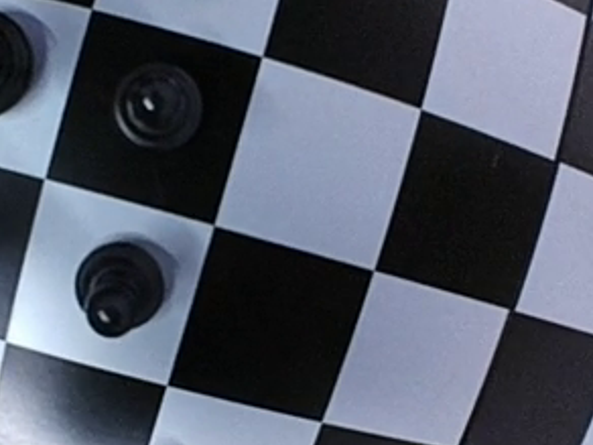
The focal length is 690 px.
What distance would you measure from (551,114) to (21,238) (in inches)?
4.19

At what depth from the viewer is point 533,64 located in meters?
0.133

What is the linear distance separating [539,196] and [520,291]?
2.0 centimetres

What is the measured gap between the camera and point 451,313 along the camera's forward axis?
5.33 inches

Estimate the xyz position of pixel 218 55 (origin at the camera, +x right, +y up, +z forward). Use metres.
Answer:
(-0.013, 0.030, 0.120)

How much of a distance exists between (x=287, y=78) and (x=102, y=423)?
7.3 cm

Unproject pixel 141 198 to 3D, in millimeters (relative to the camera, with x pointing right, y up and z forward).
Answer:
(-28, 4, 120)

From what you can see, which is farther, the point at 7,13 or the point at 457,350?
the point at 457,350

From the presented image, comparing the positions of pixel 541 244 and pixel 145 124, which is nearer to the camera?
pixel 145 124

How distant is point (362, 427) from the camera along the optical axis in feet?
0.442

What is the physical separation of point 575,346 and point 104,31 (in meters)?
0.116

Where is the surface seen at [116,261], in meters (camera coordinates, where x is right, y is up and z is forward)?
(-0.030, -0.007, 0.114)

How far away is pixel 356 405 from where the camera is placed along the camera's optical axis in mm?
134

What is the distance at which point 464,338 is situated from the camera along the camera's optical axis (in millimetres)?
137

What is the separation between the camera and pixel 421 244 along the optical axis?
5.20 inches

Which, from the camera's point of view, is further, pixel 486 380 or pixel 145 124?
pixel 486 380

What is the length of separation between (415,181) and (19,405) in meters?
0.087

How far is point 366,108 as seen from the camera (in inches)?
4.99

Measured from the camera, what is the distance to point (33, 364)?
0.120m

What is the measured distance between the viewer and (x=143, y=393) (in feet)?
0.409

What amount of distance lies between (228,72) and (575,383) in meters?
0.100
